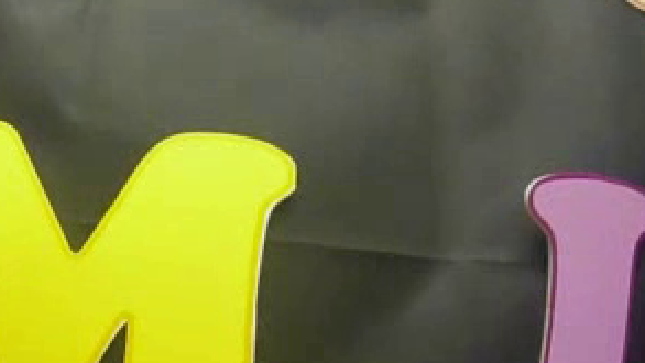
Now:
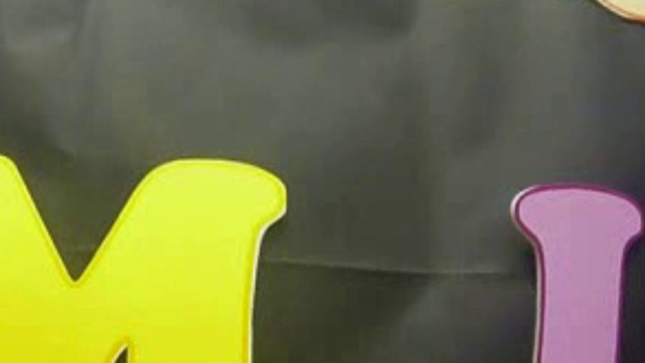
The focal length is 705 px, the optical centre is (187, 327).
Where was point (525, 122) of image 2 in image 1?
[540, 110]
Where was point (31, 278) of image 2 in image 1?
[30, 249]
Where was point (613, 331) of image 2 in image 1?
[622, 325]
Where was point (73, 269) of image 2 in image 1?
[74, 241]
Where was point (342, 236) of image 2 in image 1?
[351, 217]
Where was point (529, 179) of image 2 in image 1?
[543, 167]
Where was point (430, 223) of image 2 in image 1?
[441, 207]
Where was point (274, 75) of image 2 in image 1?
[287, 52]
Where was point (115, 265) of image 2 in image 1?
[117, 238]
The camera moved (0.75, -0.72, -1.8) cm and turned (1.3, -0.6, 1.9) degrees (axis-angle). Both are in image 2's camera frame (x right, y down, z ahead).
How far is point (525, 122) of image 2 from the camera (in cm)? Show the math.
Match in image 1: (540, 110)
Lens distortion: too large to triangulate
Depth by eye ~ 62.3 cm
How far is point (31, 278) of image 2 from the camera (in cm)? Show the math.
Match in image 1: (30, 249)
Lens distortion: too large to triangulate
Depth by eye ~ 57.8 cm
